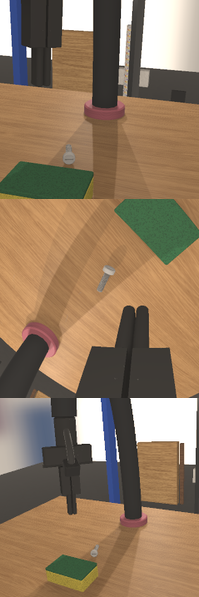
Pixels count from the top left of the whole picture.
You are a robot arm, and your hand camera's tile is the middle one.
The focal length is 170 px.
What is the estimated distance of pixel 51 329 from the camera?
1.147 ft

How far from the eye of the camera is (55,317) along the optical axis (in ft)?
1.085

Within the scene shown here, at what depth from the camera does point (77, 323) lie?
1.066ft

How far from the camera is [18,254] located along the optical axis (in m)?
0.284

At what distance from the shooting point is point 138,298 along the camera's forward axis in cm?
27.2

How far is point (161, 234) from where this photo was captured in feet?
0.609

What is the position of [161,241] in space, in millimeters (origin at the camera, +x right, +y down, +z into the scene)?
(76, -72, 190)

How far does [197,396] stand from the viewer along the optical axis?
108.2cm

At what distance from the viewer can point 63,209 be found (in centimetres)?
23.1
